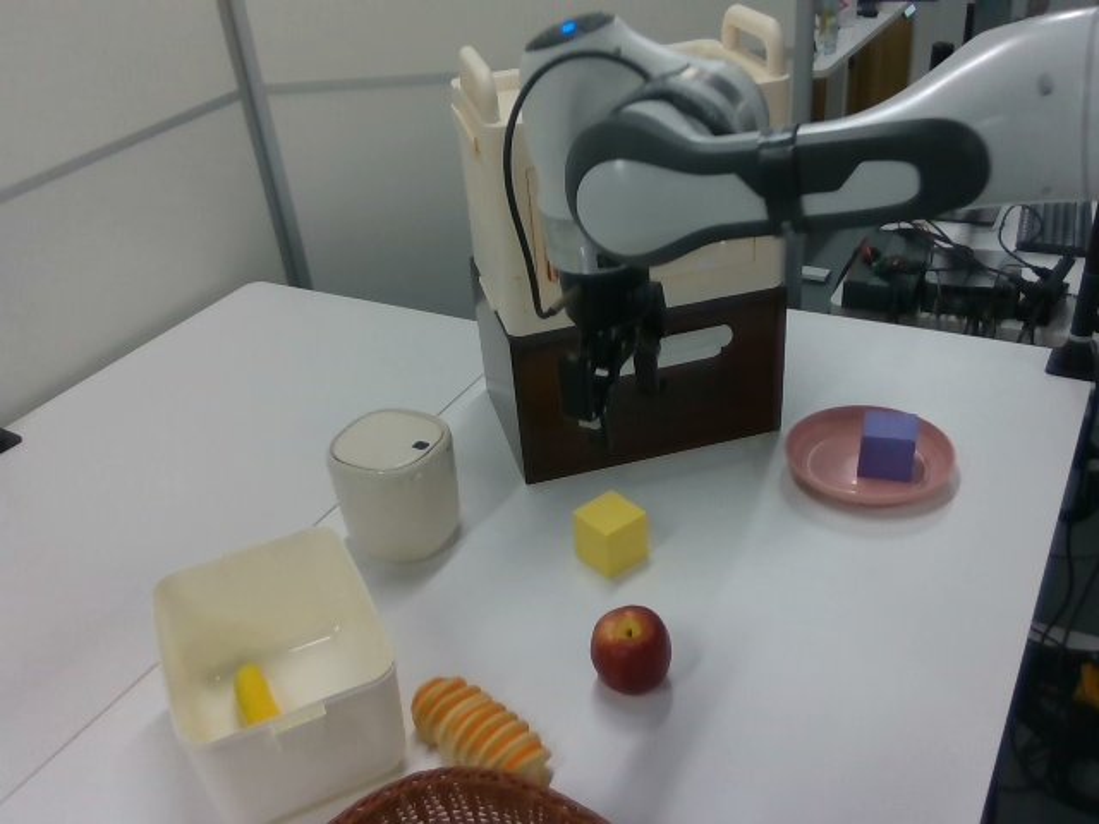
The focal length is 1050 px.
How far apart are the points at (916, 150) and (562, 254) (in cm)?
30.4
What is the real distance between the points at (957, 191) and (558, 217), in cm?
30.3
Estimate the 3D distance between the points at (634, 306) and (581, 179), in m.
0.20
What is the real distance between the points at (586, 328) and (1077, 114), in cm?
39.8
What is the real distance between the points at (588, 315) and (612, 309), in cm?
2.1
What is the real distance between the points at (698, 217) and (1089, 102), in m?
0.22
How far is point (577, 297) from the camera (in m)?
0.85
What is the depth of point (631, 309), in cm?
85.0
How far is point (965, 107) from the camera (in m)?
0.59
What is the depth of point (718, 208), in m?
0.65
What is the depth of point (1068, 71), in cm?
57.5
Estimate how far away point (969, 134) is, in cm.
58.6
